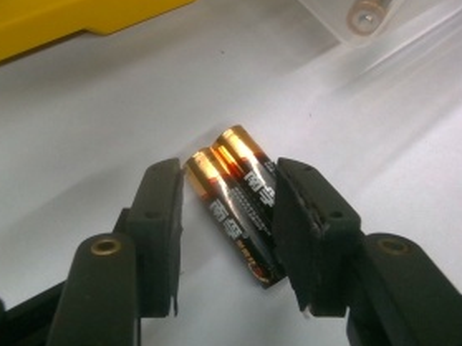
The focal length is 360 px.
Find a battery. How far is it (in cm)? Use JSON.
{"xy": [239, 219], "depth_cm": 11.6}
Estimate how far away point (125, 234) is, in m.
0.073
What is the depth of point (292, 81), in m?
0.158
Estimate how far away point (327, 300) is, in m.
0.076
